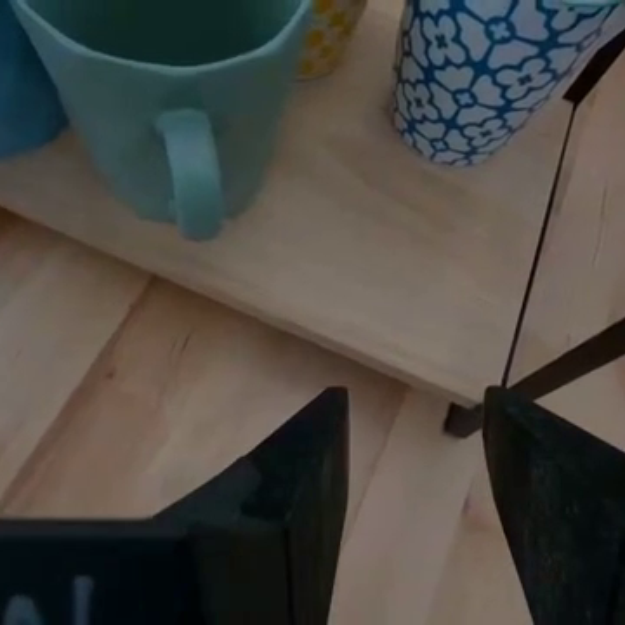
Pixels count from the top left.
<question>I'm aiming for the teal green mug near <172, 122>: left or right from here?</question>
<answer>Left</answer>
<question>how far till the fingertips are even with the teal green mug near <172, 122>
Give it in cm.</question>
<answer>About 8.0 cm</answer>
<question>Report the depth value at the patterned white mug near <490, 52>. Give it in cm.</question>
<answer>About 21.3 cm</answer>
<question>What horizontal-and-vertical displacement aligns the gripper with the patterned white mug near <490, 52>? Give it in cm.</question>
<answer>3.4 cm to the right / 7.7 cm up</answer>
